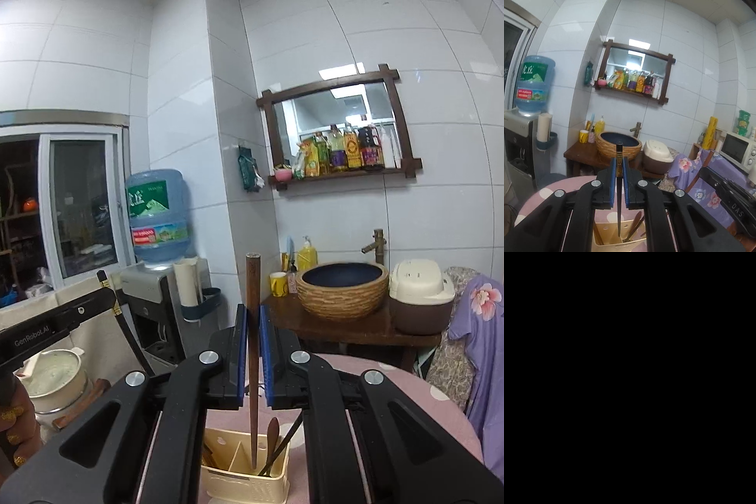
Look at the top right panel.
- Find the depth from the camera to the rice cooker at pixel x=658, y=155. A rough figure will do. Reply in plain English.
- The rice cooker at pixel x=658, y=155 is at a depth of 78 cm.
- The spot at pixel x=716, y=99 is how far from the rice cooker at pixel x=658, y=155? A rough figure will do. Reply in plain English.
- The actual distance between the rice cooker at pixel x=658, y=155 and the spot at pixel x=716, y=99 is close to 116 cm.
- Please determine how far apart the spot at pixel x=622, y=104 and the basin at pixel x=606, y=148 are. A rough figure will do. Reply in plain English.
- A string stretched from the spot at pixel x=622, y=104 to the basin at pixel x=606, y=148 would measure 53 cm.
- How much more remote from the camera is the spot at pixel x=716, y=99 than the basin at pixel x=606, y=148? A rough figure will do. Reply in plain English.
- The spot at pixel x=716, y=99 is more remote from the camera than the basin at pixel x=606, y=148 by 37 cm.
